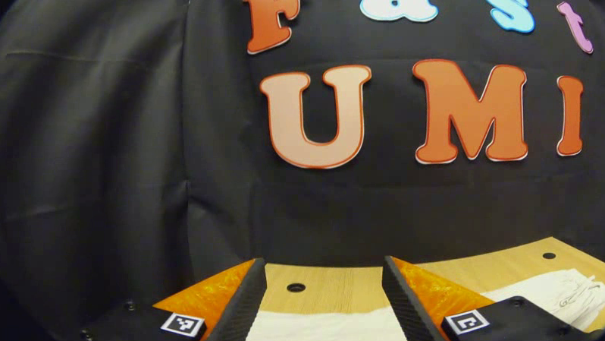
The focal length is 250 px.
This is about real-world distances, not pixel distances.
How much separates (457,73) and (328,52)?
1.242ft

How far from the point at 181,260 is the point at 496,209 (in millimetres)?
1024

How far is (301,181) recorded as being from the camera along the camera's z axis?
2.414 ft

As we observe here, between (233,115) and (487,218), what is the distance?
2.986ft

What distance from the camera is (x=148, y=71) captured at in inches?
22.61

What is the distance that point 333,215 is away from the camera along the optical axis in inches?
28.54

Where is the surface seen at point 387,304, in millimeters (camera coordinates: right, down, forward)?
(211, 403, 508)

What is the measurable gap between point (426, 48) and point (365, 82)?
21.8 cm

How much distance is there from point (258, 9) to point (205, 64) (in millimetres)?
303

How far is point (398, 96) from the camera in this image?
1.891 feet

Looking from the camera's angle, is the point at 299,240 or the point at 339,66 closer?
the point at 339,66

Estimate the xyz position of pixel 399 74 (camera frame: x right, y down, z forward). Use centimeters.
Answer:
(25.8, -29.1, 56.3)

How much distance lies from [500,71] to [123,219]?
3.889 ft

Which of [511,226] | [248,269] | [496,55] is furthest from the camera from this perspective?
[511,226]

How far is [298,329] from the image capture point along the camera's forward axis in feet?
1.43

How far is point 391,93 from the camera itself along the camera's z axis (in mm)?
580

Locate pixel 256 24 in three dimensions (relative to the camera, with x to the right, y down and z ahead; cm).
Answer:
(-17.4, -57.4, 69.0)

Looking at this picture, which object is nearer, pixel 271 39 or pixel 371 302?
pixel 371 302

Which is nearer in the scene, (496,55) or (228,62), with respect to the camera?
(496,55)

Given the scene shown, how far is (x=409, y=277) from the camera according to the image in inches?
4.37

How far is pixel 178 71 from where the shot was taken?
65.7 centimetres

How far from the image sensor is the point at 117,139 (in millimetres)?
520

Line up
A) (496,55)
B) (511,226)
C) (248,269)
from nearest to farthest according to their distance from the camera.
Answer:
(248,269) → (496,55) → (511,226)
